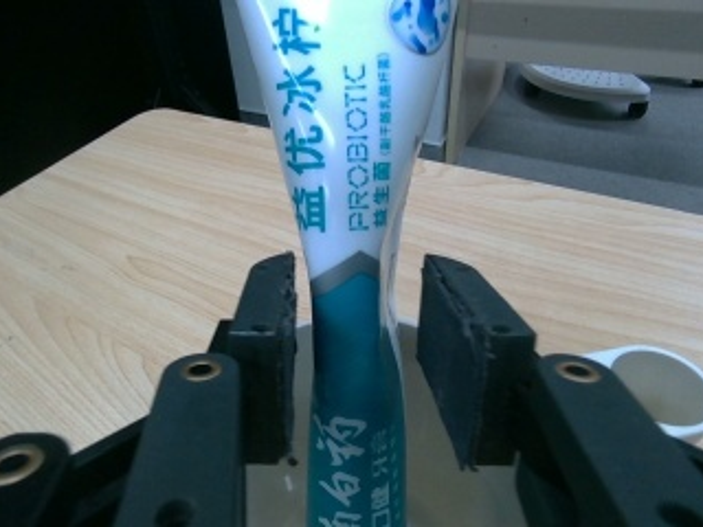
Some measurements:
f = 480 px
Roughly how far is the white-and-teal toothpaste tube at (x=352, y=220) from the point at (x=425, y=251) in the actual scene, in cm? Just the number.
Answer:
22.2
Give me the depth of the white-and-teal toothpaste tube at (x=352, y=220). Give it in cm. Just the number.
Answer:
7.7
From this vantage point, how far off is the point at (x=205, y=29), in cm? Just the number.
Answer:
126.8
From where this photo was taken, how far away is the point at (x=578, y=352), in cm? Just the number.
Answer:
23.5
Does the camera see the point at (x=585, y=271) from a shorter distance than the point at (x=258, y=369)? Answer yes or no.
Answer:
No
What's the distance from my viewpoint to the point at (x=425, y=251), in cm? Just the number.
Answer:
29.5
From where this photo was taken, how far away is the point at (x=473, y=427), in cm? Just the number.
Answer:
7.6
